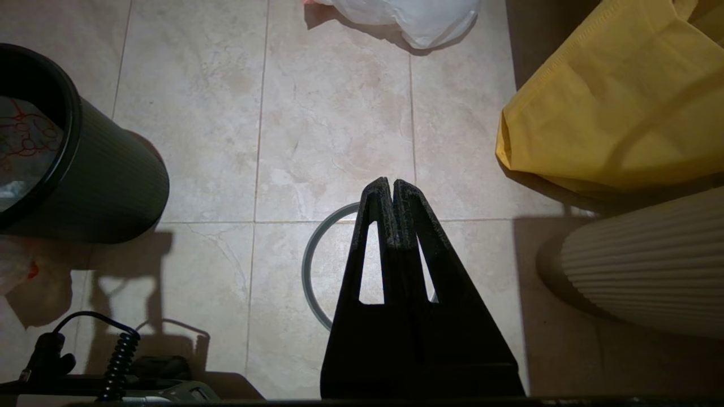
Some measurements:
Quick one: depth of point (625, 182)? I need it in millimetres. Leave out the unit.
544

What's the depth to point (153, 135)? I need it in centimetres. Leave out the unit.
72

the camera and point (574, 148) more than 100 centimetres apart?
no

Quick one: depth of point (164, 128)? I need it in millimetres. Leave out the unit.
722

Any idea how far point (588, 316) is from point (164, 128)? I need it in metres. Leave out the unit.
0.88

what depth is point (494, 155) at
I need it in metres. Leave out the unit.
0.70

